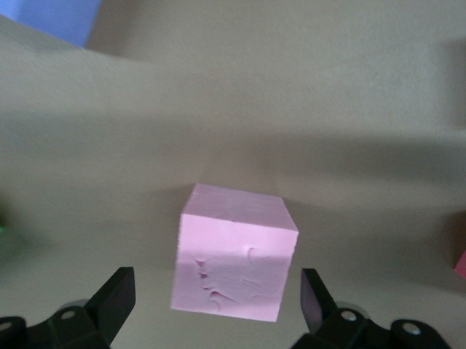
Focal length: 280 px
Question: Set the gripper width for the pink block: how wide is it?
Answer: My estimate is 62mm.

